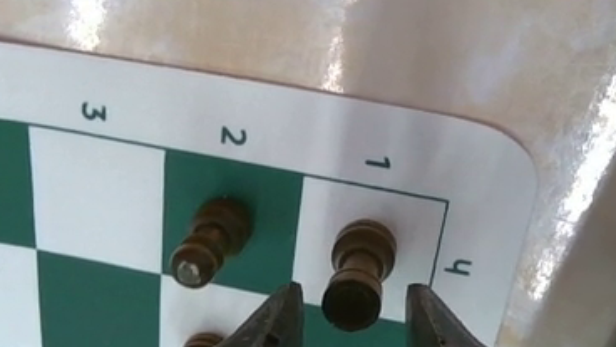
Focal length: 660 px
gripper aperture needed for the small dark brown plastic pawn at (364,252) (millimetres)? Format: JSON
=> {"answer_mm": 12}
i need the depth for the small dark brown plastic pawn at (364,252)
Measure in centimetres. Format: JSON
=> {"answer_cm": 16.1}
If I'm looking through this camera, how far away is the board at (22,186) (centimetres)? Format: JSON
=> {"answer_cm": 17.7}
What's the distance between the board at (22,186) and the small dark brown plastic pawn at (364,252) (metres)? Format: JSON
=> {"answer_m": 0.096}
